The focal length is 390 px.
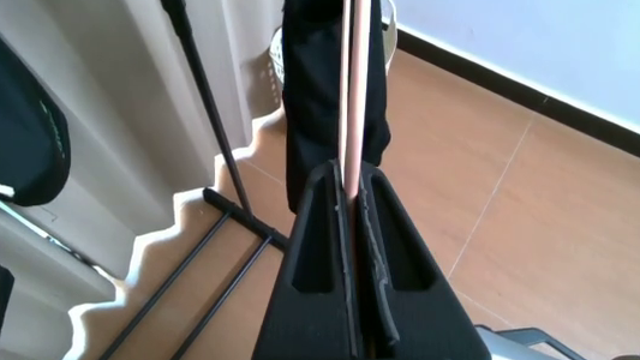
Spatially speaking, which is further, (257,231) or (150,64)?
(257,231)

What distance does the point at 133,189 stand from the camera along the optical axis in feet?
3.262

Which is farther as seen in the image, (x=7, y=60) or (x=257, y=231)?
(x=257, y=231)

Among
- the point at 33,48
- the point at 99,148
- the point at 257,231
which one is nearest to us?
the point at 33,48

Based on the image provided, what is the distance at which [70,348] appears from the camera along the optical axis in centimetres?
106.2

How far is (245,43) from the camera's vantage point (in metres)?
1.184

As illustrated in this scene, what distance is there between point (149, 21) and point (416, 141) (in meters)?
0.971

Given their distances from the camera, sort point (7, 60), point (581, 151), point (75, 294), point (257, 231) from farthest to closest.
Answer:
point (581, 151), point (257, 231), point (75, 294), point (7, 60)

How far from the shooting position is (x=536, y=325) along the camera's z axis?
43.83 inches

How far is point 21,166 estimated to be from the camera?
1.676ft

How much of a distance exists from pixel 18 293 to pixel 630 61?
1826mm

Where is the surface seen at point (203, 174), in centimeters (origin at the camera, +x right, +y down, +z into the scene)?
(-37.2, -1.7, 125.1)

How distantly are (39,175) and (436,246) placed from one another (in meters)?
1.058

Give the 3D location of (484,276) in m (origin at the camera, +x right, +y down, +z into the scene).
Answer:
(0.501, 0.295, 1.193)

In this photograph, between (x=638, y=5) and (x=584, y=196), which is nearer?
(x=638, y=5)

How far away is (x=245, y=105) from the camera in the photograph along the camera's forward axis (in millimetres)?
1288

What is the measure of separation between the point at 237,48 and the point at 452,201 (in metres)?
0.840

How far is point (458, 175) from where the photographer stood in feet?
4.563

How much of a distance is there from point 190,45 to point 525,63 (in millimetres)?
1267

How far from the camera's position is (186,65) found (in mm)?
1040

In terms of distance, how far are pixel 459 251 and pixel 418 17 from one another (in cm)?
92.8

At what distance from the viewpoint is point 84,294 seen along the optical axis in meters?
1.033

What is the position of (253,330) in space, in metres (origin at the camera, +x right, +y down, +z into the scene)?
(-0.189, 0.429, 1.104)
